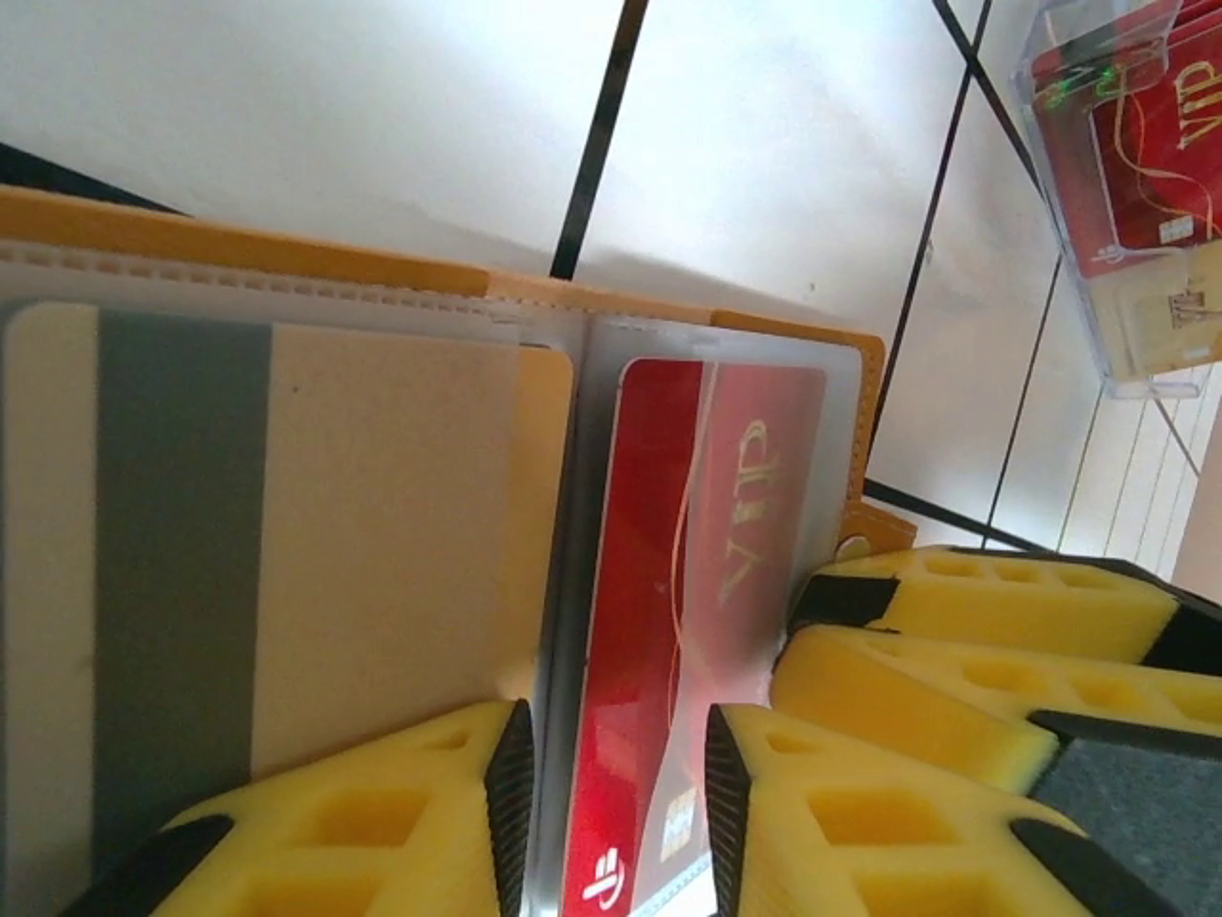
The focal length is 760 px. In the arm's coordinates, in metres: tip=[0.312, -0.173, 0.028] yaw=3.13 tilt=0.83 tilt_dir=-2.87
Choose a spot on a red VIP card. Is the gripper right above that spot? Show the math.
Red VIP card: at (715, 438)
Spot straight below the gripper: (584, 718)
Offset right in the image ≈ 0.025 m
Offset up in the image ≈ 0.033 m
Image right, in the arm's axes = (cos(yaw), sin(yaw)) = (cos(3.13), sin(3.13)) = (-1.000, 0.012)
Image up, in the arm's axes = (-sin(yaw), cos(yaw)) = (-0.012, -1.000)
Move = offset right * image right + offset up * image up = 0.025 * (-1.000, 0.012) + 0.033 * (-0.012, -1.000) = (-0.025, -0.033) m
Goal = tip + move = (0.312, -0.173) + (-0.025, -0.033) = (0.287, -0.206) m
Length of the move = sqrt((-0.025)^2 + (-0.033)^2) = 0.041 m
Lined up (within 0.02 m)? 0.041 >= 0.02, so no
